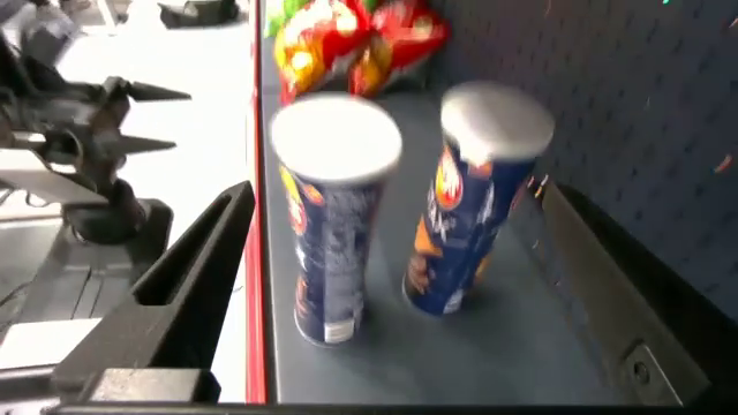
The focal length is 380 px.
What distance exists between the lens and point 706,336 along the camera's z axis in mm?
70

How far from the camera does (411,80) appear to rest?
64.6cm

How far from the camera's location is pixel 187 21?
2583 millimetres

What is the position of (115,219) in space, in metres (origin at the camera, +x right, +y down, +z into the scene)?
(-0.341, 0.018, 0.512)

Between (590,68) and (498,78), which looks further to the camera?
(498,78)

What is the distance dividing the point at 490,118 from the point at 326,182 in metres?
0.125

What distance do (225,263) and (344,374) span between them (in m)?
0.235

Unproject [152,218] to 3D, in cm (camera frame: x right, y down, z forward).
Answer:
(-32.5, 1.9, 57.3)

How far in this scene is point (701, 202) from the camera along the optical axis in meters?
0.232

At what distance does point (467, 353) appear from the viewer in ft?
1.067

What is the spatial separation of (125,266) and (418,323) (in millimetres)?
420

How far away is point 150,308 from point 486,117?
0.753 feet

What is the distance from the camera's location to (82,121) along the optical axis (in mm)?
385

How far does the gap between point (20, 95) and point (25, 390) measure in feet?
1.042

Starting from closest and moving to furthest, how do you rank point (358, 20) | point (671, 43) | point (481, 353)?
point (671, 43) < point (481, 353) < point (358, 20)

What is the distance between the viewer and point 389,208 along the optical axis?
0.436 m

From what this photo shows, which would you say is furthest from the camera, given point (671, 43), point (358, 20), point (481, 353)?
point (358, 20)

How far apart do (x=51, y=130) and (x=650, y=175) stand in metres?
0.551

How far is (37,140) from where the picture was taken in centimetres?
40.7

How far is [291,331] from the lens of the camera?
32.8cm

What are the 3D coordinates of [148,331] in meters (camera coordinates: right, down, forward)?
(-0.043, 0.025, 0.074)

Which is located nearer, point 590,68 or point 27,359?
point 590,68

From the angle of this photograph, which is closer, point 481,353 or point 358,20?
point 481,353
